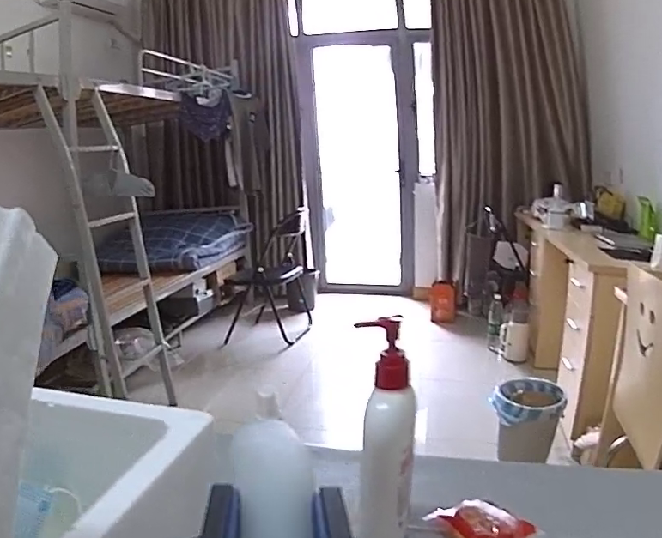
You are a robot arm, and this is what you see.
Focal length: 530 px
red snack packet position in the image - x=485, y=528
